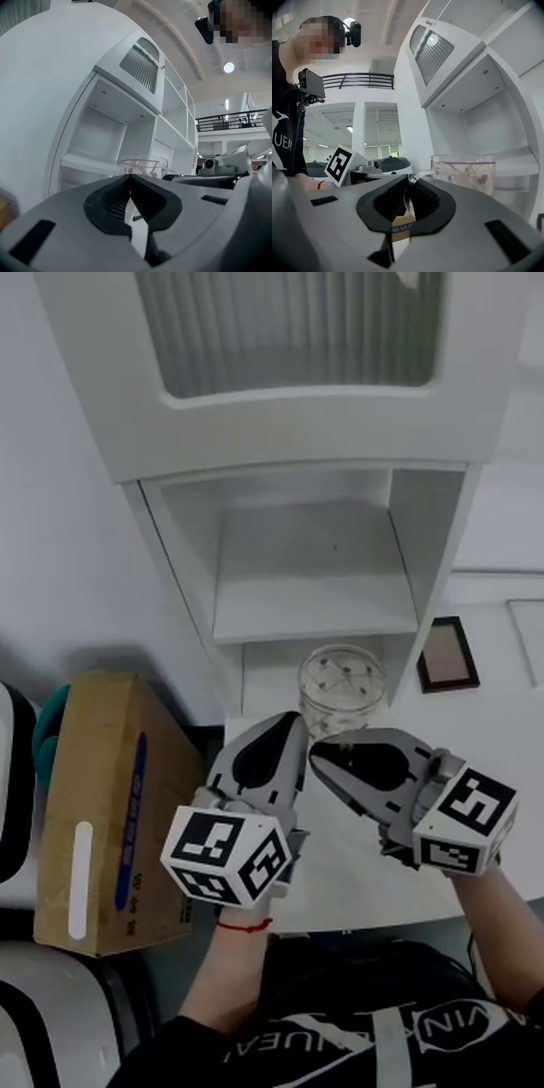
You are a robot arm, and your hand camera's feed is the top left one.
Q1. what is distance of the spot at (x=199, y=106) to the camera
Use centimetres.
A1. The camera is 356.8 centimetres from the spot at (x=199, y=106).

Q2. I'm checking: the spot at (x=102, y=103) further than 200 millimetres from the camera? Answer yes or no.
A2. yes

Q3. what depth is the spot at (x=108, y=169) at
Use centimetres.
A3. It's 20.4 centimetres away.

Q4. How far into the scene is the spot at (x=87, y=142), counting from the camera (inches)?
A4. Its depth is about 14.5 inches.

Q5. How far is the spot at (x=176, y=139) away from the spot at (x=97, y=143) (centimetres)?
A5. Close to 55.6 centimetres.

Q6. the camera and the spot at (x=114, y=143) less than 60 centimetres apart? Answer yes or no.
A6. yes

